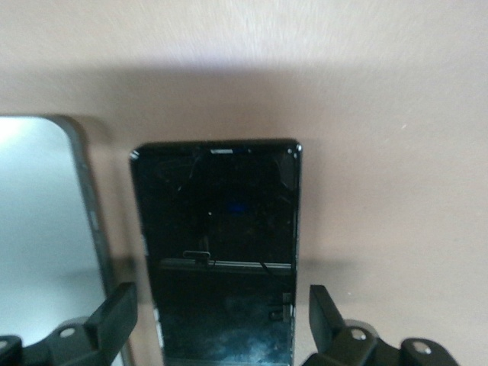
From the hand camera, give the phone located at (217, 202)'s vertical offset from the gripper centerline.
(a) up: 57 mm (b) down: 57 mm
a
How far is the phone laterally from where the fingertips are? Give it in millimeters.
left: 1 mm
